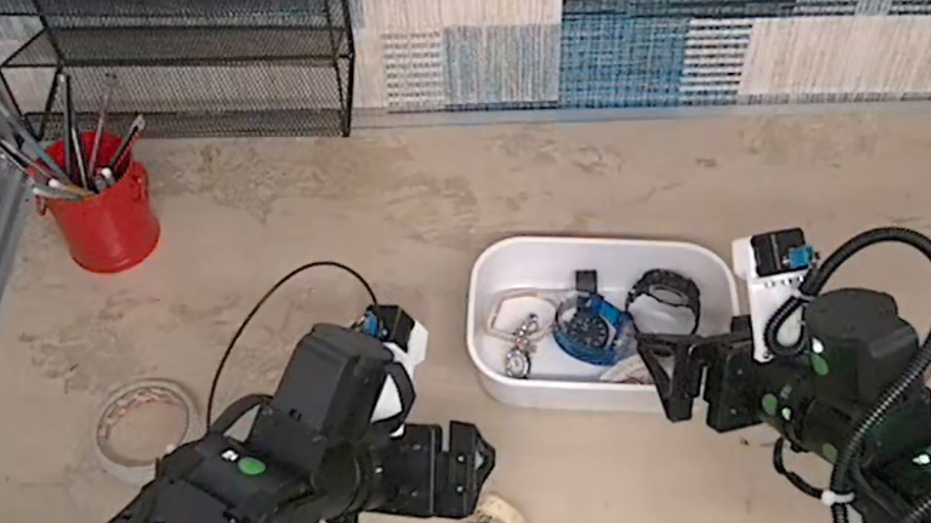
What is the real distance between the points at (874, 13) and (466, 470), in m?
0.725
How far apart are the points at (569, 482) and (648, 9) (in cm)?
51.6
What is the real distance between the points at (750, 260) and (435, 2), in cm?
51.7
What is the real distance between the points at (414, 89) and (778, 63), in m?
0.417
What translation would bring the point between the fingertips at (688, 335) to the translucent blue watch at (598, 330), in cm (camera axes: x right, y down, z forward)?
-5.7, 1.2, 15.6
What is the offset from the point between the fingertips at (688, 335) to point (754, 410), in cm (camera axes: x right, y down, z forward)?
2.9, 4.4, -9.8
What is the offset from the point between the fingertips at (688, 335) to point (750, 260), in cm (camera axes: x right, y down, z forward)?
2.7, -6.4, -9.5
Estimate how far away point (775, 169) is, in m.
1.190
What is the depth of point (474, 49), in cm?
119.9
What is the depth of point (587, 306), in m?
1.039
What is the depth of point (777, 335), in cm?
77.0
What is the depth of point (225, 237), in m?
1.133
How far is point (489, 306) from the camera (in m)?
1.016
